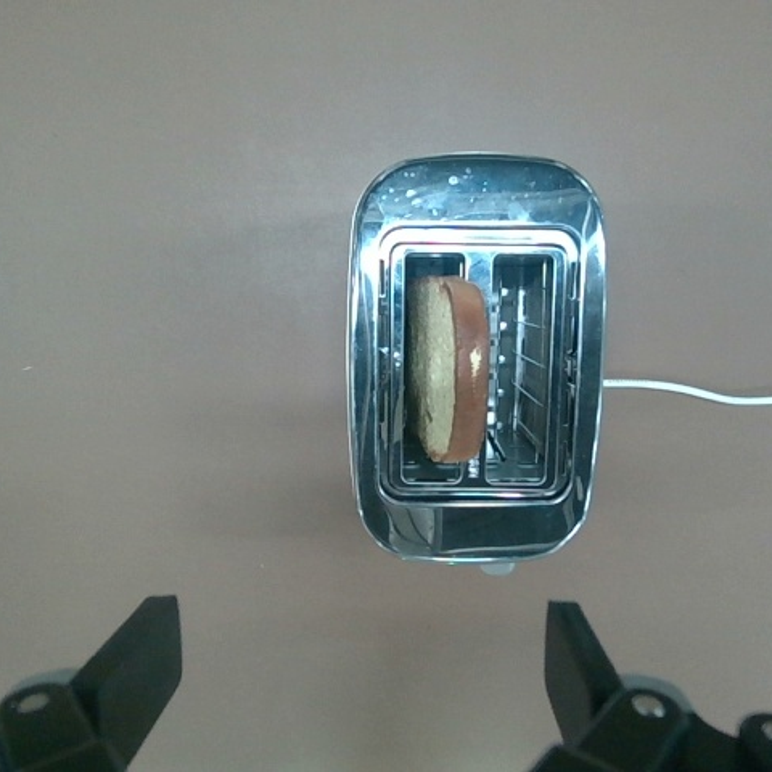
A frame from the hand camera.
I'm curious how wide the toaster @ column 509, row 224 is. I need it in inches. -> 6.0 inches
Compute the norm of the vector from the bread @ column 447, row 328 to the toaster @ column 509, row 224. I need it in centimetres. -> 7.6 centimetres
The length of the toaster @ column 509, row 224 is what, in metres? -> 0.247 metres
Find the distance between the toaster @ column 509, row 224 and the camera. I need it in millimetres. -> 359 millimetres
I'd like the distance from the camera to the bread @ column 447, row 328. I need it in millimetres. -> 336 millimetres
